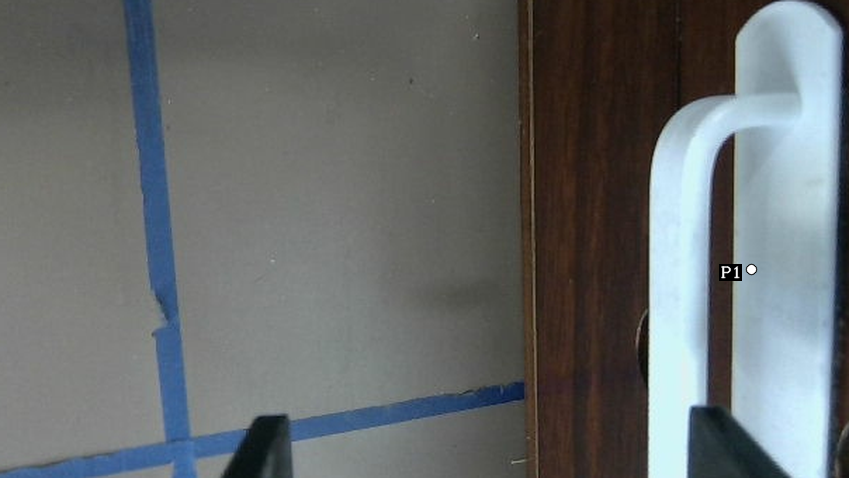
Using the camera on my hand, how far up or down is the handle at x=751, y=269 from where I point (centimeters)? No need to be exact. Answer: I'd say 4 cm up.
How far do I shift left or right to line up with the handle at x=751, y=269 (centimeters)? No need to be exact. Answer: It comes to 6 cm right.
